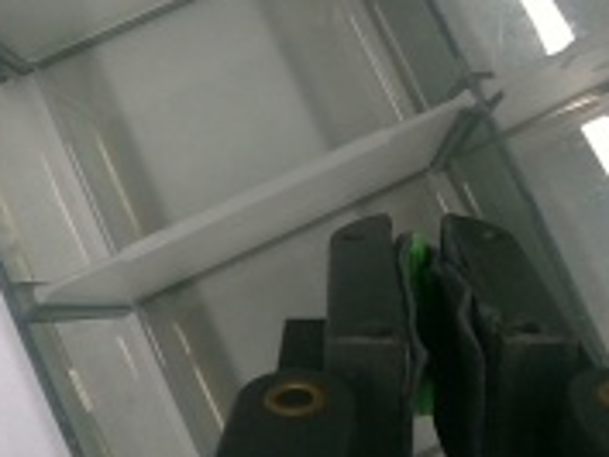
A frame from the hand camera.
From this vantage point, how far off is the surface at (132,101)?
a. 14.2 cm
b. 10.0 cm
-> a
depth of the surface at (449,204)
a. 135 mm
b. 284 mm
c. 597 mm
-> a
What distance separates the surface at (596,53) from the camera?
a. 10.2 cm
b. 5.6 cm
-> a
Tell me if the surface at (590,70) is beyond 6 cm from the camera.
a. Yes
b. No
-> a
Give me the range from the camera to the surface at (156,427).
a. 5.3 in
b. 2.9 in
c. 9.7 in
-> a
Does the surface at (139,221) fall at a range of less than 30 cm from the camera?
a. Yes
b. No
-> a
